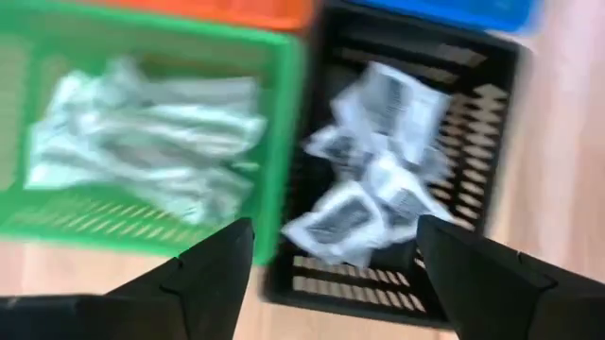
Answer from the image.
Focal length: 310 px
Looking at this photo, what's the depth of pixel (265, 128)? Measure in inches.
6.3

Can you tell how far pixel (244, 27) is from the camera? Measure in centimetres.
14.0

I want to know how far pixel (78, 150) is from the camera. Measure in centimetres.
14.9

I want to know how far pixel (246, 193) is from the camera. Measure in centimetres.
17.3

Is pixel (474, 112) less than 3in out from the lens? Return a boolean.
false

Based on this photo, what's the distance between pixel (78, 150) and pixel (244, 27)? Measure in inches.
4.0

